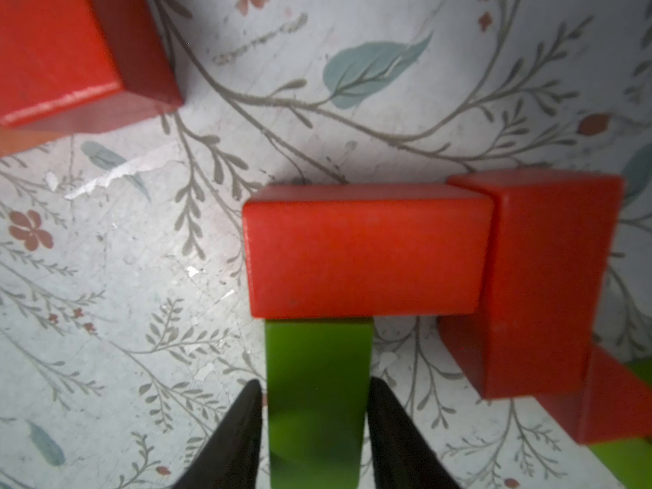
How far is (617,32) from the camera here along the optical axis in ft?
0.269

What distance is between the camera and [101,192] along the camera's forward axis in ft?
0.288

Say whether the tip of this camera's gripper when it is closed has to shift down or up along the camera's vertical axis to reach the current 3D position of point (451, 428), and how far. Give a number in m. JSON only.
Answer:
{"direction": "down", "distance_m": 0.027}

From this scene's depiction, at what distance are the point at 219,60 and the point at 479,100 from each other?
7.9 cm

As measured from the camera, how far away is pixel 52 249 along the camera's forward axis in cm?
9.3

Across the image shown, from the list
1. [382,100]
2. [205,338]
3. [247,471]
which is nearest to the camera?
[247,471]

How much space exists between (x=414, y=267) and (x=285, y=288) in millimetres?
33

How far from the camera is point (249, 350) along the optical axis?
10.9 centimetres

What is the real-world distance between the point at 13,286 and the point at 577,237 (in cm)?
17.8

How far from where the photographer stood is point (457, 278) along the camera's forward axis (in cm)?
7.0

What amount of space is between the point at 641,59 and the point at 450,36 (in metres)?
0.059

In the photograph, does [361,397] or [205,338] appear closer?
[361,397]

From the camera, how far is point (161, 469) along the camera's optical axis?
0.126 meters

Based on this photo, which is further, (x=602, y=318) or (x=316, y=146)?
(x=602, y=318)

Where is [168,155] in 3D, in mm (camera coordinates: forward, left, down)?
(85, 50, -27)

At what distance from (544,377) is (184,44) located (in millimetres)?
137

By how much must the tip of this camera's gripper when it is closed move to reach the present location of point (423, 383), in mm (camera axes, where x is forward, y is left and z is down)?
(21, -43, 5)

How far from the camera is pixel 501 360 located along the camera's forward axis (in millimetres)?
79

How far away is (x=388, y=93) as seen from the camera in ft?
0.274

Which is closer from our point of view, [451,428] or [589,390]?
[589,390]

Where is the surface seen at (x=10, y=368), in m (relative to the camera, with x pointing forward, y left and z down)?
(0.106, 0.126, 0.046)

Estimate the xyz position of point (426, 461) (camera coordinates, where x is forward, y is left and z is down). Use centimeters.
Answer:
(6.3, -2.3, 4.5)

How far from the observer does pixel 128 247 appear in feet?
0.308

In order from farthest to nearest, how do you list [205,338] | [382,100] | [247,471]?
[205,338] > [382,100] > [247,471]

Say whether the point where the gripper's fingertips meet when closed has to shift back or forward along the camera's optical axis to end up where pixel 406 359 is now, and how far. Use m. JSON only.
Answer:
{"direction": "forward", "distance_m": 0.017}

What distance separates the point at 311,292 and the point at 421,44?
0.074 metres

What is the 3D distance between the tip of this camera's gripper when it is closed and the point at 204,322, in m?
0.050
